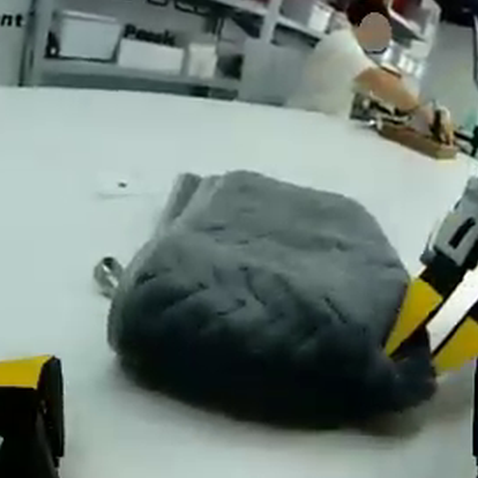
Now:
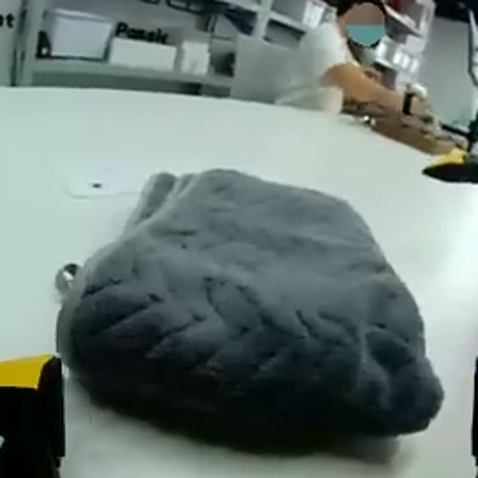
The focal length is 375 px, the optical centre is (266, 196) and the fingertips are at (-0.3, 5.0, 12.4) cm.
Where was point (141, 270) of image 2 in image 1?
[185, 261]
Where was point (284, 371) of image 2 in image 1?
[316, 351]
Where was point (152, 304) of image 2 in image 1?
[199, 290]
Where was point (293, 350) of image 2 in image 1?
[324, 333]
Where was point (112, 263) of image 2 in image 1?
[160, 253]
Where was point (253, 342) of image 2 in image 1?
[289, 326]
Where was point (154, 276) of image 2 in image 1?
[199, 265]
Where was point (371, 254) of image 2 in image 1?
[384, 251]
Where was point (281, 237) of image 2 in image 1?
[304, 234]
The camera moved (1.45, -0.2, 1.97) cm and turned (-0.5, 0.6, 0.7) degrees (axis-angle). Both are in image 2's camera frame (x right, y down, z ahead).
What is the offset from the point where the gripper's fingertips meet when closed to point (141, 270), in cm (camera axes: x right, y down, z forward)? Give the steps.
In image 1: (185, 261)
Lens distortion: too large to triangulate
Depth by eye ~ 14.6 cm
Right of the camera ~ -5.1 cm
Down from the camera ~ 3.1 cm
Offset = (right, down, depth) - fingertips = (-5.1, 3.1, 14.6) - (-0.3, 5.0, 12.4) = (-4.8, -1.9, 2.2) cm
Between the fingers? no
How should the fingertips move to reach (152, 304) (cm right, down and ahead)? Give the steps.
In image 1: (199, 290)
Lens distortion: too large to triangulate
Depth by eye ~ 13.5 cm
Right of the camera ~ -4.4 cm
Down from the camera ~ 4.1 cm
Offset = (right, down, depth) - fingertips = (-4.4, 4.1, 13.5) - (-0.3, 5.0, 12.4) = (-4.1, -0.9, 1.1) cm
Between the fingers? maybe
